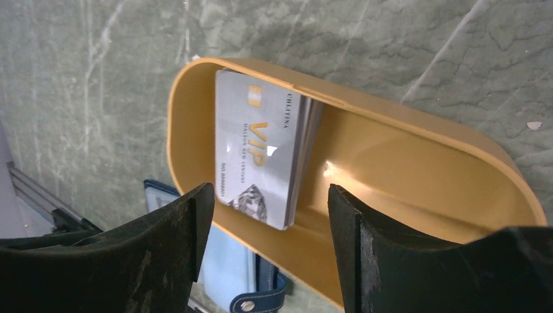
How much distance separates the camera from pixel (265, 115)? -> 15.3 cm
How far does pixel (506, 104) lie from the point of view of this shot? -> 12.1 cm
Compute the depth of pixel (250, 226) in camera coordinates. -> 18.3 cm
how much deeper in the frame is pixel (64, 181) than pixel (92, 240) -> 34.7 cm
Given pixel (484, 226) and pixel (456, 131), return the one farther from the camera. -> Pixel (484, 226)
